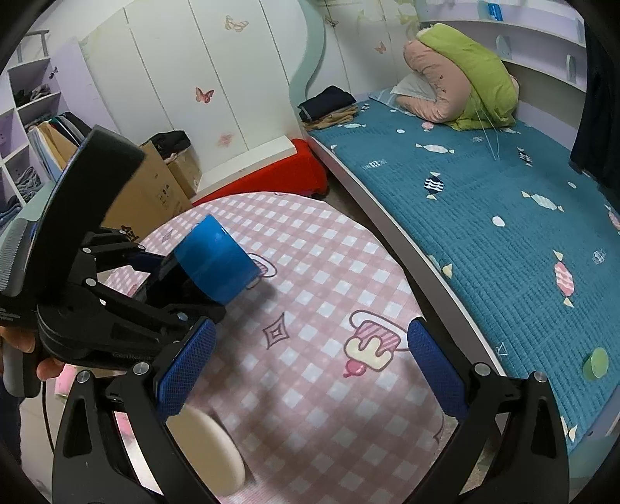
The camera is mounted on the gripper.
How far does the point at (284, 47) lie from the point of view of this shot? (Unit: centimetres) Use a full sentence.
The camera sees the point at (284, 47) at a depth of 106.6 cm.

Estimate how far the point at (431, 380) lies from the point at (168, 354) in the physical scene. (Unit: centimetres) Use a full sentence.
As the crow flies, the point at (168, 354) to the point at (431, 380) is 11.0 cm.

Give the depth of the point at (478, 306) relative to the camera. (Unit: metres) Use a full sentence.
The distance from the camera to the point at (478, 306) is 0.396 m.

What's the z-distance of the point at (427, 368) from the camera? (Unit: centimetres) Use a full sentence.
The distance from the camera to the point at (427, 368) is 8.8 cm.

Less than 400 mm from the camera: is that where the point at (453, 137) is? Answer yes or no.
no

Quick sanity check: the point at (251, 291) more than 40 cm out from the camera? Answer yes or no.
no

